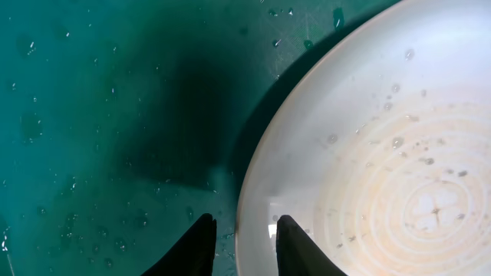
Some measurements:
Right now, the tray at (93, 115) is 77 mm from the gripper tips.
With the gripper as reference, the plate at (383, 154) sits to the right.
Ignoring sideways offset, the plate at (383, 154) is ahead of the fingertips along the gripper's axis by 18 mm.
The up/down offset of the plate at (383, 154) from the tool axis, in the gripper frame, is 22 mm up.
